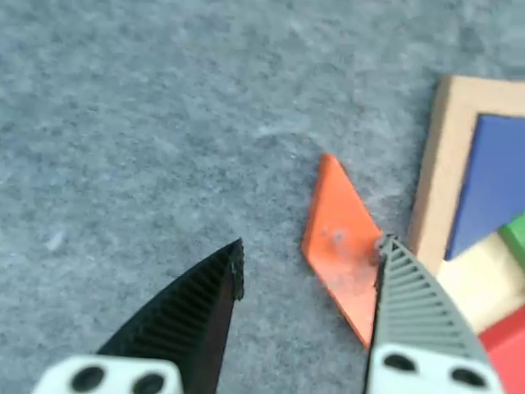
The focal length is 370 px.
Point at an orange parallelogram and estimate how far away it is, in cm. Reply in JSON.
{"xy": [341, 233], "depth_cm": 12.1}
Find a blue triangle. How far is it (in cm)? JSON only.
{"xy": [493, 192], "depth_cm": 11.8}
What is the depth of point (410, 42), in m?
0.113
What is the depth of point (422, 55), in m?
0.114
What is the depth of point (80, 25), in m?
0.110
